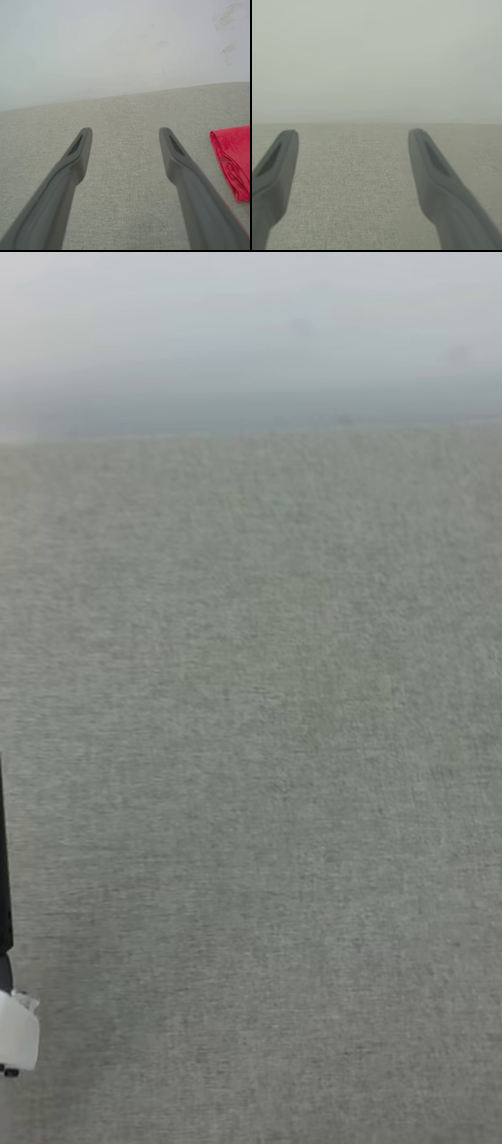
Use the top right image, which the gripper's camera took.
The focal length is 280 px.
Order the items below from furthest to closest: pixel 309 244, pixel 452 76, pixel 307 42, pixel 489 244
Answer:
pixel 452 76
pixel 307 42
pixel 309 244
pixel 489 244

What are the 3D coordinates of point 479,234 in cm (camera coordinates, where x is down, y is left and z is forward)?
(2.5, -2.3, 6.5)

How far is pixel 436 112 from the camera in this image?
2.262 ft

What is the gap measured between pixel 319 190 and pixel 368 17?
38.2 centimetres

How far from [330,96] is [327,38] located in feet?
0.419

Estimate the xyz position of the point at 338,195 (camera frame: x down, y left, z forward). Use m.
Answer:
(0.073, 0.040, 0.290)

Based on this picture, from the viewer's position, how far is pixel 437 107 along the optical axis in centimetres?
68.3

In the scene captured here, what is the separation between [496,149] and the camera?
0.400m

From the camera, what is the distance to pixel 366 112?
2.149 ft

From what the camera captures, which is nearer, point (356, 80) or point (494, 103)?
point (356, 80)

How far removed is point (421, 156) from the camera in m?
0.090

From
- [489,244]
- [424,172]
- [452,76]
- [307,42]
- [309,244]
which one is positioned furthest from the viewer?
[452,76]

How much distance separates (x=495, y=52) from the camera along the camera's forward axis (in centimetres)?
63.5

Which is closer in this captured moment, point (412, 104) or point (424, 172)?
point (424, 172)

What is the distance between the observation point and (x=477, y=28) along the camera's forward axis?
0.598m

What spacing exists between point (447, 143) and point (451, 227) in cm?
34.3

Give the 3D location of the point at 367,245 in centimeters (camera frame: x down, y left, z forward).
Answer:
(10.3, 0.8, 24.2)

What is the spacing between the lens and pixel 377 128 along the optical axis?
1.424ft

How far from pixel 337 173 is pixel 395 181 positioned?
6.7 cm

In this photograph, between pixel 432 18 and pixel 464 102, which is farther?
pixel 464 102

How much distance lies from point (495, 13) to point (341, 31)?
32.4 cm

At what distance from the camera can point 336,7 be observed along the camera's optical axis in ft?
1.734

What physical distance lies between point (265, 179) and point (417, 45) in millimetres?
562
